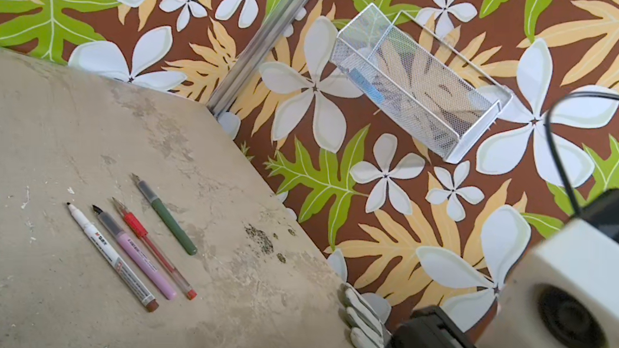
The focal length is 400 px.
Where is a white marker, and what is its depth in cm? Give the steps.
Position in the image: (94, 235)
Edge pixels: (69, 202), (155, 309)
Size in pixels = √((155 − 69)² + (309 − 202)²) = 137 px
Actual size ≈ 12.9 cm
Distance = focal length × actual size ÷ size in pixels = 400 × 12.9 ÷ 137 = 37.7 cm
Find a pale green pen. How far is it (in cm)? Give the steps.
Position in the image: (145, 189)
Edge pixels: (134, 174), (195, 254)
Size in pixels = √((195 − 134)² + (254 − 174)²) = 101 px
Actual size ≈ 12.5 cm
Distance = focal length × actual size ÷ size in pixels = 400 × 12.5 ÷ 101 = 49.5 cm
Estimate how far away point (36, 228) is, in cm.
34.8
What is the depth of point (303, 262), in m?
0.667
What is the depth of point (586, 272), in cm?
9.5
